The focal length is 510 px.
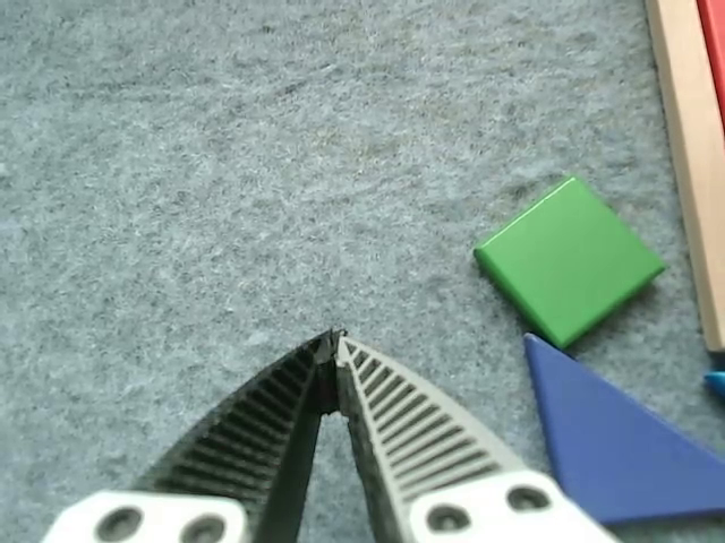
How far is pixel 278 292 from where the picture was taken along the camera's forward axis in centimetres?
15.7

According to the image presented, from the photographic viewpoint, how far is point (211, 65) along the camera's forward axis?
18.3 centimetres

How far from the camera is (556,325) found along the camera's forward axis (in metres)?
0.132

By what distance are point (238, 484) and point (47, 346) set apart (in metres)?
0.120

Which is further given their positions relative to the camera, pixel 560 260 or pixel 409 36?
pixel 409 36

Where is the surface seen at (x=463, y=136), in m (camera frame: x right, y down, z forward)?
(0.032, -0.042, 0.159)

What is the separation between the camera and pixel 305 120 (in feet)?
0.558

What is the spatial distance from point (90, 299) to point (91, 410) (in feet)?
0.117

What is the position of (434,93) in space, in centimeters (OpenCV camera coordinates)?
(2.3, -5.7, 16.4)

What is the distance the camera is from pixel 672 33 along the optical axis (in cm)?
14.6

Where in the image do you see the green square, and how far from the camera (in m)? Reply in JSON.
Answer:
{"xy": [566, 260], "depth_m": 0.135}

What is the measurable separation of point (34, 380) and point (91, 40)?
127mm

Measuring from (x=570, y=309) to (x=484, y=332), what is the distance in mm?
24

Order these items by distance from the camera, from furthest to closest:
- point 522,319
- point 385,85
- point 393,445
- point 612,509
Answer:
point 385,85 > point 522,319 > point 612,509 > point 393,445

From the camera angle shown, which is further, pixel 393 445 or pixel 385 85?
pixel 385 85

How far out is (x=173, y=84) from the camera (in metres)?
0.183

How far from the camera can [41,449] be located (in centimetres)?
15.9

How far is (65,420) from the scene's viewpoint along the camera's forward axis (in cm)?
16.0
